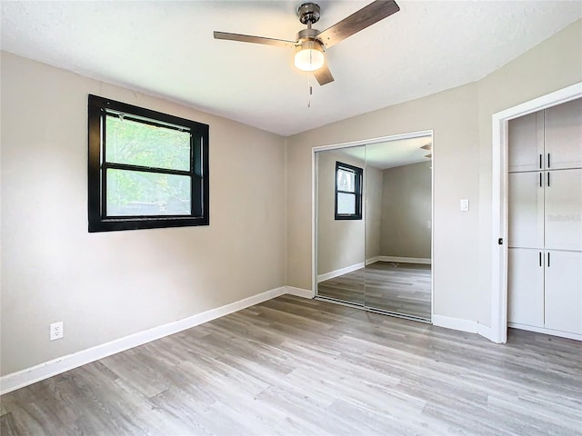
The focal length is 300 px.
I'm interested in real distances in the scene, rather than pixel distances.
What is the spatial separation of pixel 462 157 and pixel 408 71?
1078mm

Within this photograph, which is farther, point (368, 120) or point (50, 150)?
point (368, 120)

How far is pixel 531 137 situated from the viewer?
3076 mm

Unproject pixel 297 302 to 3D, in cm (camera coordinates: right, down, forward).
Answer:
(9, 117, 410)

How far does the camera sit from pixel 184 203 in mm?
3260

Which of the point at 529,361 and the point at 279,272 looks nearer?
the point at 529,361

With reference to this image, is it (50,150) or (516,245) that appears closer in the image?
(50,150)

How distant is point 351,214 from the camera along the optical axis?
429 centimetres

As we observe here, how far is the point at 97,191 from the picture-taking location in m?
2.53

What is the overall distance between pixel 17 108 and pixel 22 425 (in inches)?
82.0

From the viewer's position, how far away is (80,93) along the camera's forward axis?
2.45 meters

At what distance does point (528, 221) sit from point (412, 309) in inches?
61.1

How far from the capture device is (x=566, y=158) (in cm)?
290

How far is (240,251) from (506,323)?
2.94 metres

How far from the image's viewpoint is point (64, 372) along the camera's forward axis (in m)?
2.33

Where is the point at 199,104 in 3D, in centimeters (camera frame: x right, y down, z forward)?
(-98, -121, 319)

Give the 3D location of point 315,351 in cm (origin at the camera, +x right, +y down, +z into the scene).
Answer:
(21, 120, 266)

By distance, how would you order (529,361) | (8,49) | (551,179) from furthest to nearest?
1. (551,179)
2. (529,361)
3. (8,49)

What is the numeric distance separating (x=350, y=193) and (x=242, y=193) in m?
1.53

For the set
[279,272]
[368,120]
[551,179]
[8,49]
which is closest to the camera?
[8,49]

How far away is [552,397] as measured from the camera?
1971 mm

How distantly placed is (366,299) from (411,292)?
0.57 m

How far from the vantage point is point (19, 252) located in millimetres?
2150
